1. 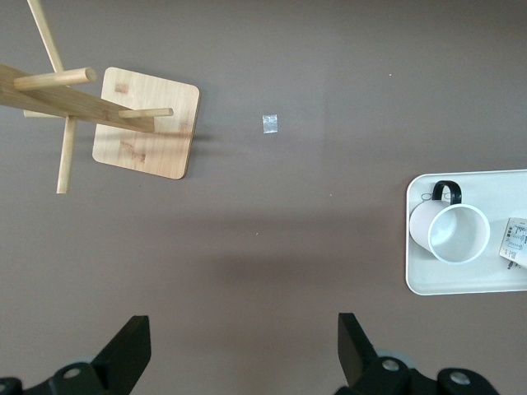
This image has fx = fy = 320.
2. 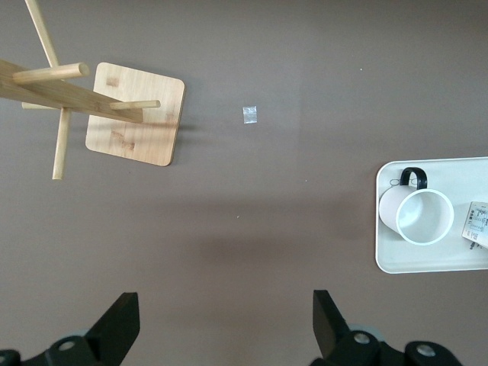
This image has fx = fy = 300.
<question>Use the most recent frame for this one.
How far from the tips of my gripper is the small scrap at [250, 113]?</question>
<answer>~42.3 centimeters</answer>
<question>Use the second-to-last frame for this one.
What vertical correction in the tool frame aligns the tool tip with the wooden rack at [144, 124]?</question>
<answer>up 15.2 centimeters</answer>
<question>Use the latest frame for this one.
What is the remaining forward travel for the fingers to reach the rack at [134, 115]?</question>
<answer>~34.8 centimeters</answer>
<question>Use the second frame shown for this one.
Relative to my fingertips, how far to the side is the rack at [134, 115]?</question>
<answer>left 17.9 centimeters</answer>
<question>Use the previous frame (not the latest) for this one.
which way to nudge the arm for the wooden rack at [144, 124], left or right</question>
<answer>left</answer>
